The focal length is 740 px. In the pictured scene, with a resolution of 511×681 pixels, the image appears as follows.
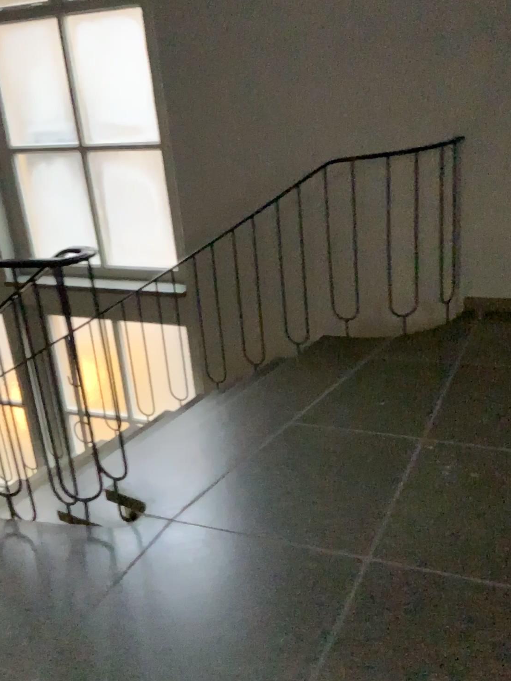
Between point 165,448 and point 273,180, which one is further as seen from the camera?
point 273,180

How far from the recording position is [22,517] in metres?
2.73

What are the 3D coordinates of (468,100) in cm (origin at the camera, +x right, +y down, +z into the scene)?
(104, -118, 360)

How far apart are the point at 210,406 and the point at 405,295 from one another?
136 cm

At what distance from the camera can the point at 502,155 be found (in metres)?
3.62

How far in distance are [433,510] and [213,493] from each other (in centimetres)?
75

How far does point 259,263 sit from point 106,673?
2.87 m

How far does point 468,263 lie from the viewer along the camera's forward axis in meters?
3.91

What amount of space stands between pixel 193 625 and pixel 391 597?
54cm

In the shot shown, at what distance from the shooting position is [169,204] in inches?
180

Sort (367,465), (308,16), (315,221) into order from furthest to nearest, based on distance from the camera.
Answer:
(315,221) > (308,16) > (367,465)

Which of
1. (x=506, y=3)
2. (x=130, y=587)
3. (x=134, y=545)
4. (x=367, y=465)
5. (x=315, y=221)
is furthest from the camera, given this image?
(x=315, y=221)

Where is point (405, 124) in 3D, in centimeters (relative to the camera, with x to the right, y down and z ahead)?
(77, -111, 377)

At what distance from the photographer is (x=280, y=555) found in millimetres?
2239

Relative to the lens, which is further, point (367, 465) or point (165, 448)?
point (165, 448)

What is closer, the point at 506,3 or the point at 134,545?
the point at 134,545

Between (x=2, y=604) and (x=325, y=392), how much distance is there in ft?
5.25

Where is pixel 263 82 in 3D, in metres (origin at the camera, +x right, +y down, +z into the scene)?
(0.04, -1.40, 4.01)

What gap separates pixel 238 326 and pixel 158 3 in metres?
1.89

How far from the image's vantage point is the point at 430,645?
1.84 meters

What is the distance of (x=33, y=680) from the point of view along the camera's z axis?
188cm

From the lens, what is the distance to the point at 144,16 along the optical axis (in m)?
4.18

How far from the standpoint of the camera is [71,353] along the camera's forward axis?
337 cm
